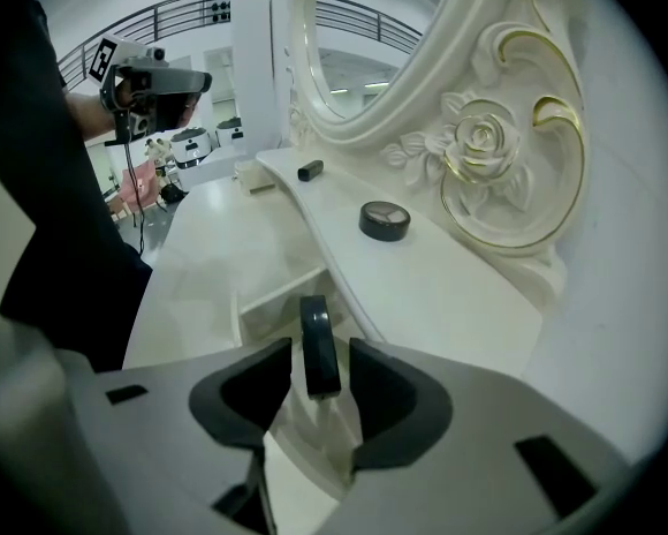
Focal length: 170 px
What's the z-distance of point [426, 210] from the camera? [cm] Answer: About 18.3 centimetres
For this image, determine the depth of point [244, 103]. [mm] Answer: About 699 millimetres
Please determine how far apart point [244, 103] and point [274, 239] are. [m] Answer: About 1.092 metres
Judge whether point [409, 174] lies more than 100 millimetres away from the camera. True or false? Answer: True
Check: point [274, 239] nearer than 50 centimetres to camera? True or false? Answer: True
